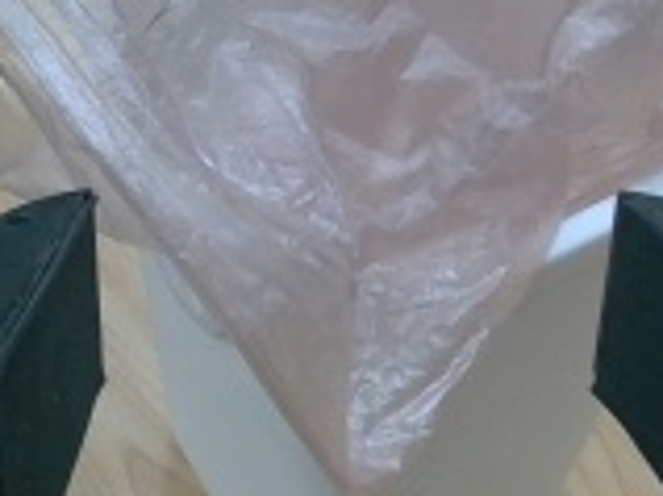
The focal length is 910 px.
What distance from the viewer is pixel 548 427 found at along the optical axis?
0.245 meters

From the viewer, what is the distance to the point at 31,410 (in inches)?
3.00

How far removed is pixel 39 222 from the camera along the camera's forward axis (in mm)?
93

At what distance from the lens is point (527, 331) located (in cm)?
20.2

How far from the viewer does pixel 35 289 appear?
0.080m

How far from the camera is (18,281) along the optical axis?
8.0 cm

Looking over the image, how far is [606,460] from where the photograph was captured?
0.996 feet

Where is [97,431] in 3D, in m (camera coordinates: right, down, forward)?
(-0.078, 0.061, 0.300)

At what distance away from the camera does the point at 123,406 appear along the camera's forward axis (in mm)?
307

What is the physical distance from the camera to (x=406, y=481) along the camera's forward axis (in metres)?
0.213
